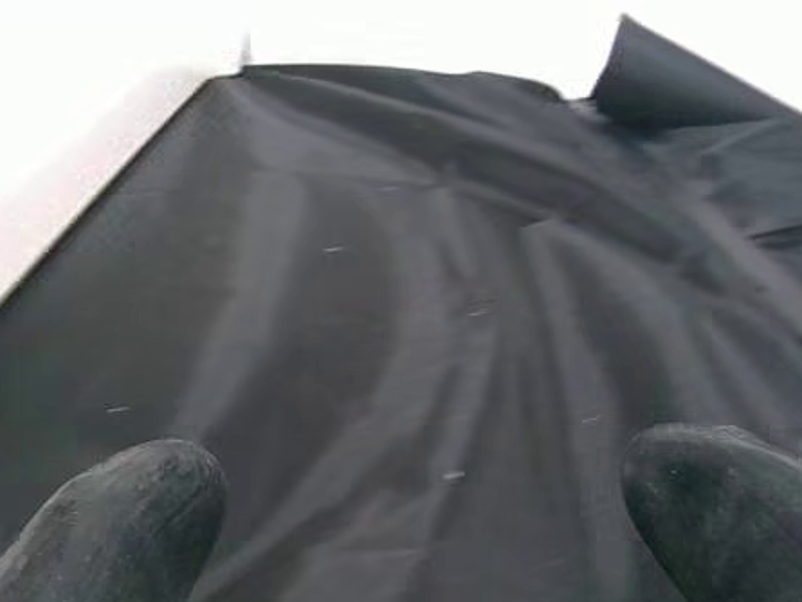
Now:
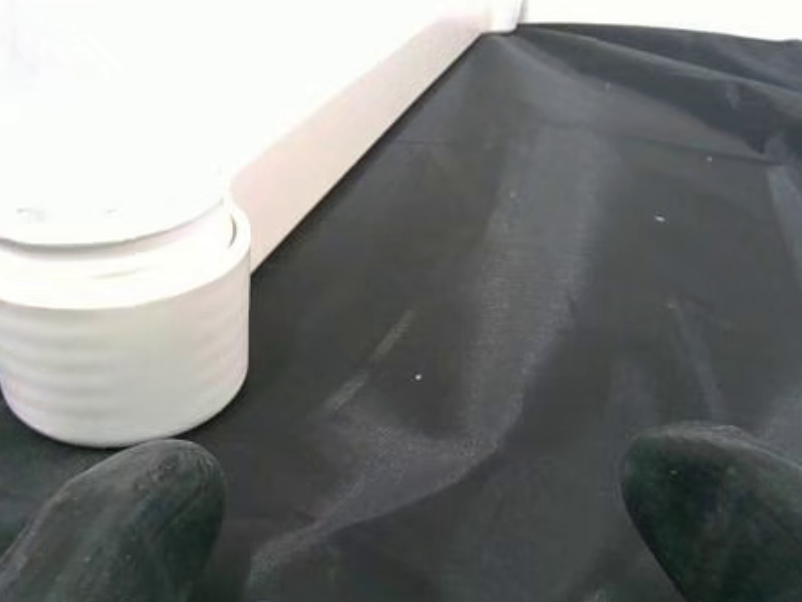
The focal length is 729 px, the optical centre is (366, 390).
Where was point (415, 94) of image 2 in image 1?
[135, 147]
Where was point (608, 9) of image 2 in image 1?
[322, 52]
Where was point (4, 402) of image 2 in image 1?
out of view
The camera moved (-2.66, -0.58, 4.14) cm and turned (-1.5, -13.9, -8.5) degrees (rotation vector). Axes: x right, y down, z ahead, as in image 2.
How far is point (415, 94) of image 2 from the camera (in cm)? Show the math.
Match in image 1: (135, 147)
Lens distortion: small
Without the rotation = (135, 147) rotated by (1.5, 13.9, 8.5) degrees = (355, 118)
Parallax in x = 355 − 415 = -60 px
Pixels from centre = 355 − 366 = -11 px
Depth = (focal length × move right − pixels from centre × move ahead) ÷ parallax = (729 × (-2.66) − (-11) × 4.14) ÷ (-60) = (-1939.14 − (-45.54)) ÷ (-60) = -1893.6 ÷ (-60) = 31.6 cm
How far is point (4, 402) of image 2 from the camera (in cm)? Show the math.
Match in image 1: out of view, so can't triangulate
Depth ≈ 14.6 cm
